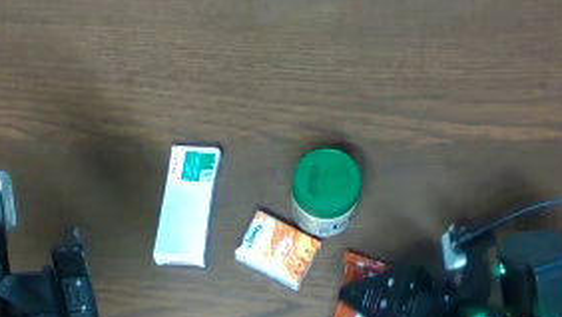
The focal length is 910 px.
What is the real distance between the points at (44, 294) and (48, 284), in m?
0.009
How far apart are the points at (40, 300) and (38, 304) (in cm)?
0.4
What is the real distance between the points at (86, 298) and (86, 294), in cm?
0.3
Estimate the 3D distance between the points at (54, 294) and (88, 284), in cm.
2.8
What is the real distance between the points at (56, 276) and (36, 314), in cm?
3.1
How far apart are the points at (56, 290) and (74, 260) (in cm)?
2.8
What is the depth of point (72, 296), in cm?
61.8
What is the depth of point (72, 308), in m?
0.623
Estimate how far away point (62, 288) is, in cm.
61.4
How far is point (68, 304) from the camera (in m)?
0.621
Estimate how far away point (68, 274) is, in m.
0.616
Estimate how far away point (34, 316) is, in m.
0.601
